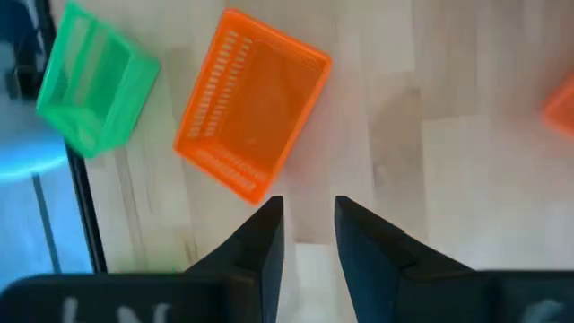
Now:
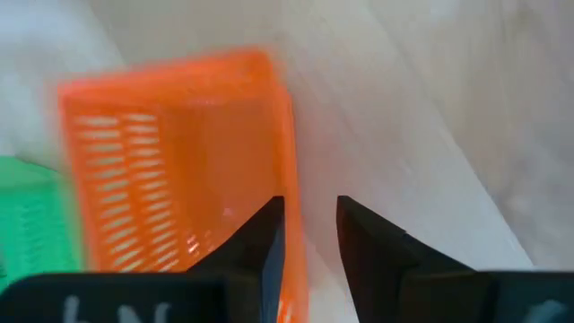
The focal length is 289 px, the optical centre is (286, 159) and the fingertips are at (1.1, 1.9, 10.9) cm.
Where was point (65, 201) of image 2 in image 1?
[149, 75]
